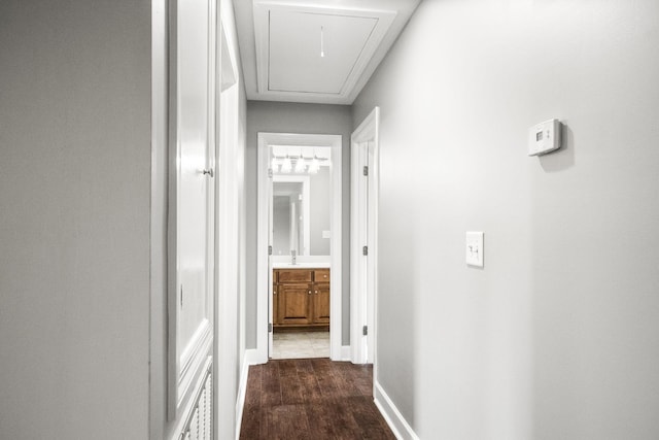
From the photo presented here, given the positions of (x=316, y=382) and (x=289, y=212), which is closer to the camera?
(x=316, y=382)

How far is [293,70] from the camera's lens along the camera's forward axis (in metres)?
3.12

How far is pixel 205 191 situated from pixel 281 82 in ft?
7.52

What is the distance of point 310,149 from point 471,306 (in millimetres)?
3847

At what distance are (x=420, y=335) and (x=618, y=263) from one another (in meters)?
1.39

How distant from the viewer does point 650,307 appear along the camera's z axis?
2.93ft

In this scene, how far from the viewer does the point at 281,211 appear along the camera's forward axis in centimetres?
588

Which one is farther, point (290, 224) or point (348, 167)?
point (290, 224)

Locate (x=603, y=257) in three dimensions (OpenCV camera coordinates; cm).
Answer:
(63, 9, 102)

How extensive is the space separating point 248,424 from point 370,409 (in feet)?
2.63

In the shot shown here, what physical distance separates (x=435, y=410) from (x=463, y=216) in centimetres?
95

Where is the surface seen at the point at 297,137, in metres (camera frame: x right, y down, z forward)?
(-0.29, -0.73, 3.93)

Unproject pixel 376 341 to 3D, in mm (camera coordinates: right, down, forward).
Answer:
(332, 861, 3137)

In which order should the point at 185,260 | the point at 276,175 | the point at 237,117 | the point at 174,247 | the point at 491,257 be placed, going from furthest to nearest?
1. the point at 276,175
2. the point at 237,117
3. the point at 491,257
4. the point at 185,260
5. the point at 174,247

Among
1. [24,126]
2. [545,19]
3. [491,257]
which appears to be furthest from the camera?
[491,257]

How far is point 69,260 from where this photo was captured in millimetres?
708

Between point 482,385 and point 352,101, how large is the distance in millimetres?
2824

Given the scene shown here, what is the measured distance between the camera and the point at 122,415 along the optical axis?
708 millimetres

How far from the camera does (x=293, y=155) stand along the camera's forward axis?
5.38 meters

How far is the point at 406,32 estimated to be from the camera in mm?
2463

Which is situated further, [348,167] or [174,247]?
[348,167]

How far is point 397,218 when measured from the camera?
2666mm

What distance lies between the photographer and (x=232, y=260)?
248cm
